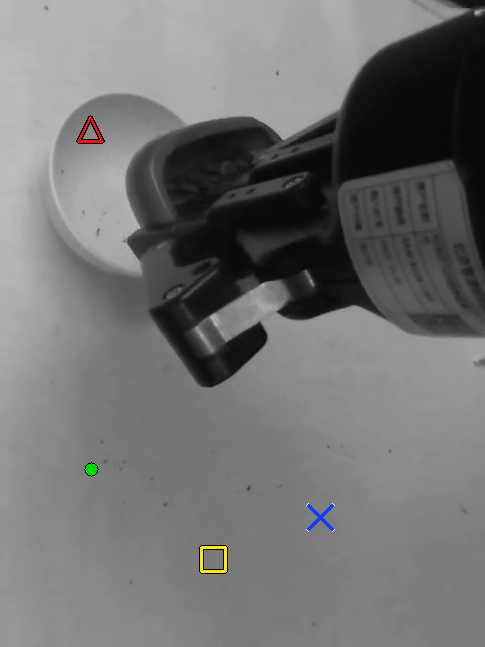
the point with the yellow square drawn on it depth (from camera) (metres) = 0.448
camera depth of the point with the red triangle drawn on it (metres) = 0.393
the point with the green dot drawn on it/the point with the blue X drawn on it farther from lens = point with the blue X drawn on it
